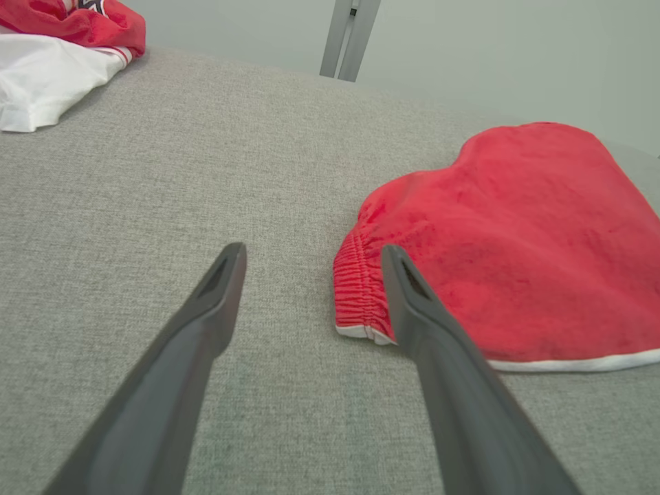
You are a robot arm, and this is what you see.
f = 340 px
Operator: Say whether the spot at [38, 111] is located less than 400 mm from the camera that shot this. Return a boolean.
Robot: True
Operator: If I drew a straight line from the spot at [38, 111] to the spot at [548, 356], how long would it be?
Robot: 320 mm
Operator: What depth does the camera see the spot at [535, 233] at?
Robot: 203 mm
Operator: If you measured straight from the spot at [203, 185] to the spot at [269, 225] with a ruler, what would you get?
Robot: 49 mm
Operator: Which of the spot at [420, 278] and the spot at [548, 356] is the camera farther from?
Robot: The spot at [548, 356]
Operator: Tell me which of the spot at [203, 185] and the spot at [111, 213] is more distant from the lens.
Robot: The spot at [203, 185]
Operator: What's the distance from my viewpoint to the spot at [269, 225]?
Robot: 188 mm
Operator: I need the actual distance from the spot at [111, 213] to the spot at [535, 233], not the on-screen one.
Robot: 238 mm
